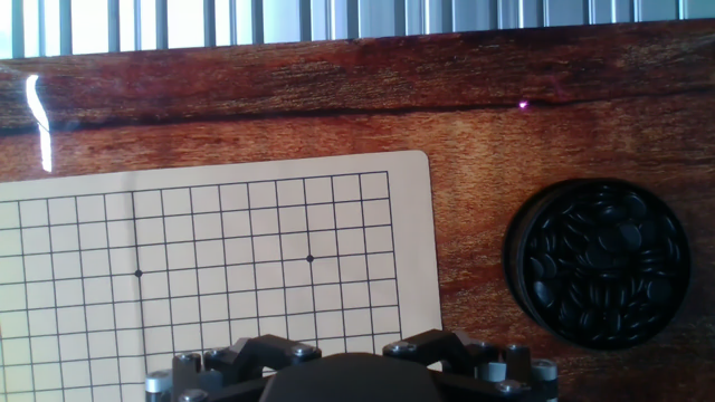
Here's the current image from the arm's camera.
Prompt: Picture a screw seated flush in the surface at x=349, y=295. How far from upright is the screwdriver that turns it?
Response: ~0°

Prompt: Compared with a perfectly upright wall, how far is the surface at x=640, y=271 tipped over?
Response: ~85°

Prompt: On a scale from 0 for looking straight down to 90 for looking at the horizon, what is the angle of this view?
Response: ~1°

